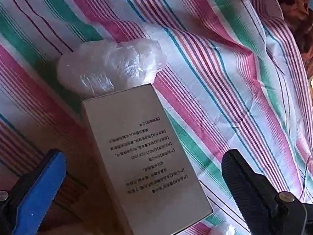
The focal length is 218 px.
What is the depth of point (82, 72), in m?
0.14
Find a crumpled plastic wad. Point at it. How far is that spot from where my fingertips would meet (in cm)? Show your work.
Where the fingertips would meet: at (145, 149), depth ≈ 12.9 cm
Crumpled plastic wad: at (109, 68), depth ≈ 13.8 cm
Forward = object depth - fingertip depth = 13.8 - 12.9 = 0.9 cm
Right of the fingertips ≈ -2.3 cm
Down from the fingertips ≈ -5.0 cm
Distance = √(forward² + right² + down²) = √(0.9² + (-2.3)² + (-5.0)²) = 5.6 cm
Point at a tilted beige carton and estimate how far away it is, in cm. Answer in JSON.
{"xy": [148, 168], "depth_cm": 11.6}
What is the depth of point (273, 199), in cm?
6.8
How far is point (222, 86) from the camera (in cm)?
22.3
